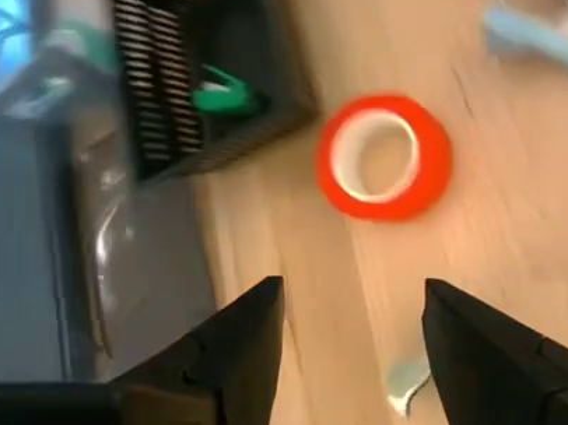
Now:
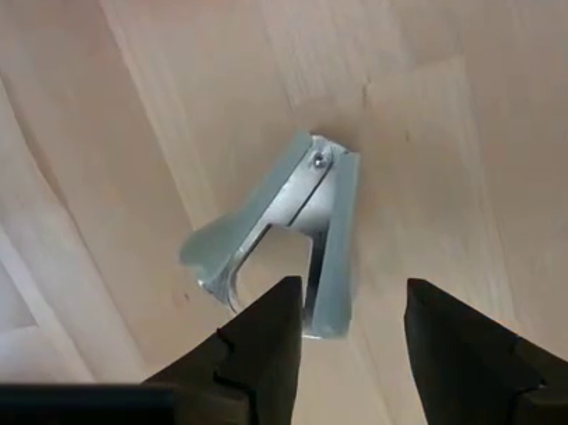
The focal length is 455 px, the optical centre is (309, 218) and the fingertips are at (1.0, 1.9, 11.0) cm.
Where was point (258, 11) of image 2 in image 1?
[442, 245]
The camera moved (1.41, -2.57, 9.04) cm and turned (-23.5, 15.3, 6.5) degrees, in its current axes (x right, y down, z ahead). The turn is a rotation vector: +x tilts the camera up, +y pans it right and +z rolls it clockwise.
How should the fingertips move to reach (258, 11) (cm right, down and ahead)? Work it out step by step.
Same point in image 1: (442, 245)
Lens distortion: small
Corrected for the turn = (442, 245) rotated by (23.5, -15.3, -6.5) degrees = (311, 45)
Shift in x = 311 - 258 = 53 px
Pixels from centre = 311 - 309 = 2 px
Depth = (focal length * move right - pixels from centre * move ahead) / shift = (455 * 1.41 - 2 * 9.04) / 53 = (641.55 - 18.08) / 53 = 623.47 / 53 = 11.8 cm
Right of the camera = (x - centre x) * depth / focal length = (258 - 309) * 11.8 / 455 = -1.3 cm
Down from the camera = (y - centre y) * depth / focal length = (11 - 218) * 11.8 / 455 = -5.4 cm
From the fingertips = (right, down, depth) - fingertips = (-1.3, -5.4, 11.8) - (1.0, 1.9, 11.0) = (-2.3, -7.3, 0.8) cm
If I closed now, would that point be between the fingertips? no
